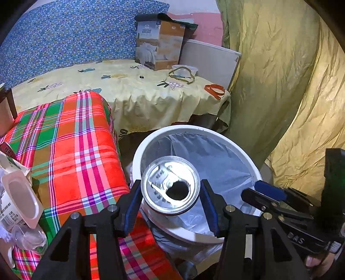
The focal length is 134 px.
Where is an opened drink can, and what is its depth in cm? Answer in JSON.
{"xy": [170, 185], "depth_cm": 10.0}
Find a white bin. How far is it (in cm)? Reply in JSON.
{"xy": [248, 159], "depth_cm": 25.3}
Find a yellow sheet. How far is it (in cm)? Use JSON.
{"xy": [133, 93], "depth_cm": 54.6}
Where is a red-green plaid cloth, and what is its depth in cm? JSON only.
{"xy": [75, 146], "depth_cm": 18.4}
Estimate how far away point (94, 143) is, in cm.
20.0
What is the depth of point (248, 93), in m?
0.765
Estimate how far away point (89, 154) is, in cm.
18.1
